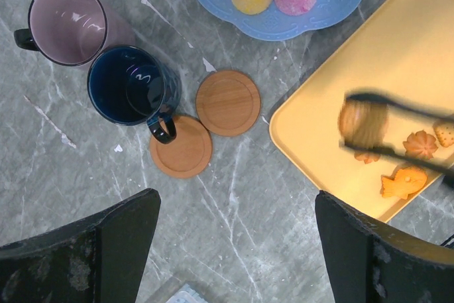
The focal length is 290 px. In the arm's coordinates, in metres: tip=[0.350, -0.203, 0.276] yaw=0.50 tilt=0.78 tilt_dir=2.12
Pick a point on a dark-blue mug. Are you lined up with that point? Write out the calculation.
Dark-blue mug: pixel (132, 83)
Where the gripper would land, going straight down: (252, 153)
Error right in the image: about -0.166 m
Error up in the image: about 0.096 m
Image right, in the arm's axes = (cos(yaw), sin(yaw)) = (cos(0.50), sin(0.50)) = (0.878, 0.479)
Image up, in the arm's axes = (-sin(yaw), cos(yaw)) = (-0.479, 0.878)
Move = error right * image right + error up * image up = -0.166 * (0.878, 0.479) + 0.096 * (-0.479, 0.878) = (-0.192, 0.005) m
Goal = tip + move = (0.350, -0.203) + (-0.192, 0.005) = (0.158, -0.198) m
Distance to move = sqrt((-0.192)^2 + 0.005^2) = 0.192 m
Lined up (within 0.02 m)? 0.192 >= 0.02, so no
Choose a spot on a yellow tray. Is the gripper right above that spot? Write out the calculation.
Yellow tray: pixel (397, 79)
Where the gripper would land, going straight down: (252, 153)
Error right in the image: about 0.195 m
Error up in the image: about 0.103 m
Image right, in the arm's axes = (cos(yaw), sin(yaw)) = (cos(0.50), sin(0.50)) = (0.878, 0.479)
Image up, in the arm's axes = (-sin(yaw), cos(yaw)) = (-0.479, 0.878)
Move = error right * image right + error up * image up = 0.195 * (0.878, 0.479) + 0.103 * (-0.479, 0.878) = (0.122, 0.184) m
Goal = tip + move = (0.350, -0.203) + (0.122, 0.184) = (0.472, -0.019) m
Distance to move = sqrt(0.122^2 + 0.184^2) = 0.221 m
Lined up (within 0.02 m)? 0.221 >= 0.02, so no
